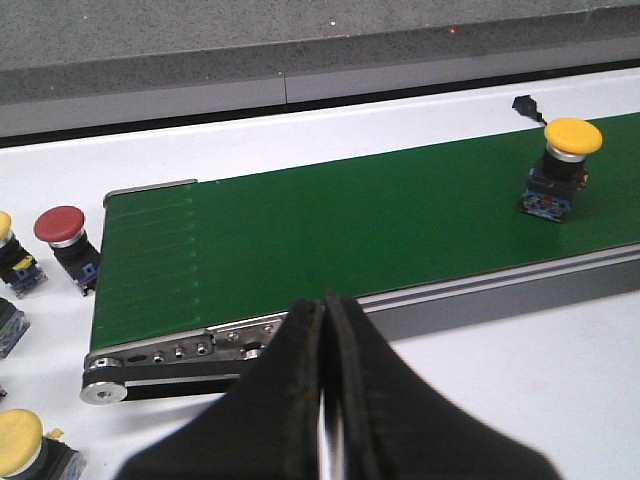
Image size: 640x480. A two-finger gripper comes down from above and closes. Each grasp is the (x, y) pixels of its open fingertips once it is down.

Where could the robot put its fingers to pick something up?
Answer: [[520, 152], [603, 178]]

